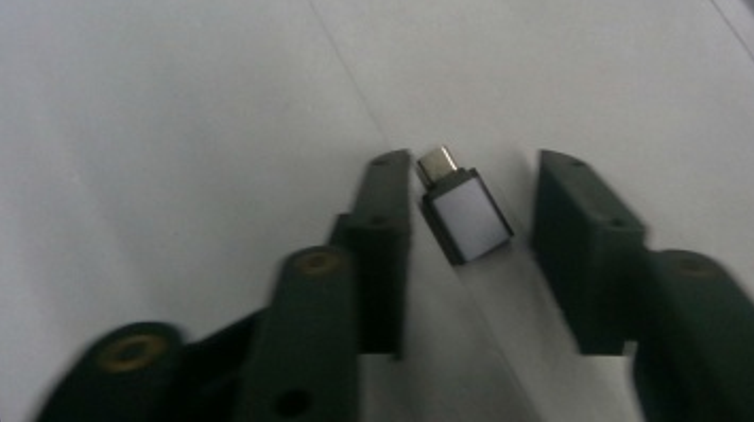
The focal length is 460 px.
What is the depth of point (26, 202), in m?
0.12
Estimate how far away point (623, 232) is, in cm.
7.0
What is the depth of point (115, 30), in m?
0.12
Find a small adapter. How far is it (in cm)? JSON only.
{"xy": [466, 219], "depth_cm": 10.5}
